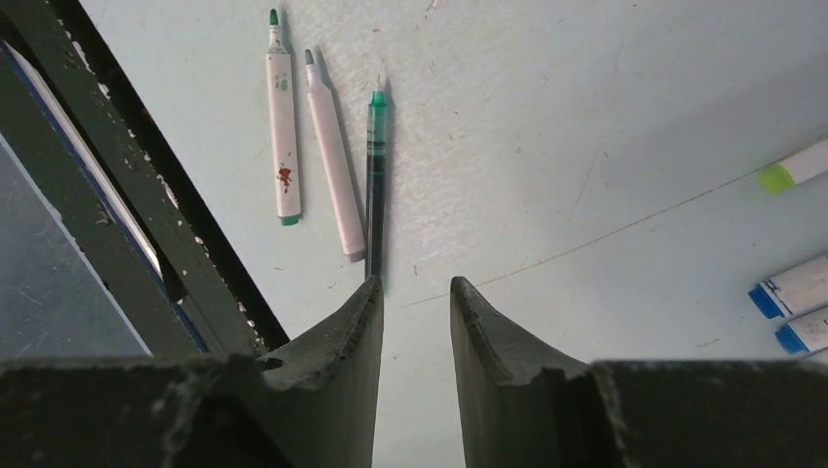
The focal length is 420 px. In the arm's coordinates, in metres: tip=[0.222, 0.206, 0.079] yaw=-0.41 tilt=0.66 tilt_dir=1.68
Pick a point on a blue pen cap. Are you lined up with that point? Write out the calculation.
Blue pen cap: at (789, 340)
Where the gripper would land if lowered vertically: (468, 226)
Offset right in the picture ~ 0.140 m
Offset up in the picture ~ -0.035 m
Picture right, in the arm's axes = (cos(yaw), sin(yaw)) = (cos(-0.41), sin(-0.41)) = (0.917, -0.399)
Picture up, in the arm's axes = (-sin(yaw), cos(yaw)) = (0.399, 0.917)
Move = offset right * picture right + offset up * picture up = 0.140 * (0.917, -0.399) + (-0.035) * (0.399, 0.917) = (0.114, -0.088) m
New position = tip + move = (0.222, 0.206) + (0.114, -0.088) = (0.336, 0.118) m
Distance to move = sqrt(0.114**2 + (-0.088)**2) = 0.144 m
Lined up (within 0.02 m)? 0.144 >= 0.02, so no
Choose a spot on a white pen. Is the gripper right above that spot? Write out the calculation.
White pen: at (320, 97)
Where the gripper would land if lowered vertically: (468, 226)
Offset right in the picture ~ -0.075 m
Offset up in the picture ~ 0.064 m
Picture right, in the arm's axes = (cos(yaw), sin(yaw)) = (cos(-0.41), sin(-0.41)) = (0.917, -0.399)
Picture up, in the arm's axes = (-sin(yaw), cos(yaw)) = (0.399, 0.917)
Move = offset right * picture right + offset up * picture up = -0.075 * (0.917, -0.399) + 0.064 * (0.399, 0.917) = (-0.043, 0.089) m
New position = tip + move = (0.222, 0.206) + (-0.043, 0.089) = (0.179, 0.295) m
Distance to move = sqrt((-0.043)**2 + 0.089**2) = 0.099 m
Lined up (within 0.02 m)? 0.099 >= 0.02, so no
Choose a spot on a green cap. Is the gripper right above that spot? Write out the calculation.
Green cap: at (774, 177)
Where the gripper would land if lowered vertically: (468, 226)
Offset right in the picture ~ 0.120 m
Offset up in the picture ~ 0.033 m
Picture right, in the arm's axes = (cos(yaw), sin(yaw)) = (cos(-0.41), sin(-0.41)) = (0.917, -0.399)
Picture up, in the arm's axes = (-sin(yaw), cos(yaw)) = (0.399, 0.917)
Move = offset right * picture right + offset up * picture up = 0.120 * (0.917, -0.399) + 0.033 * (0.399, 0.917) = (0.123, -0.018) m
New position = tip + move = (0.222, 0.206) + (0.123, -0.018) = (0.345, 0.188) m
Distance to move = sqrt(0.123**2 + (-0.018)**2) = 0.124 m
Lined up (within 0.02 m)? 0.124 >= 0.02, so no
